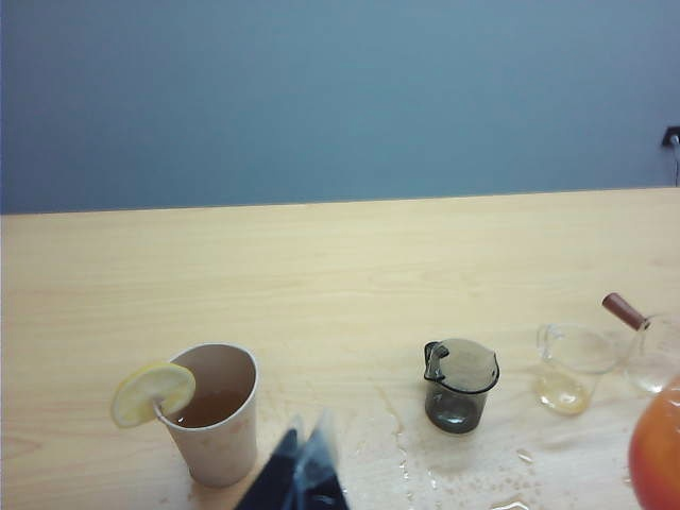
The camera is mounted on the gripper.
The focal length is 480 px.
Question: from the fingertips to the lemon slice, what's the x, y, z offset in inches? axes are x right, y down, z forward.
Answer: -4.9, 2.1, 9.1

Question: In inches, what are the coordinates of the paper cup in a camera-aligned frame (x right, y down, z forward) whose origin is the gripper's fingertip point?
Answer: -3.0, 2.9, 8.9

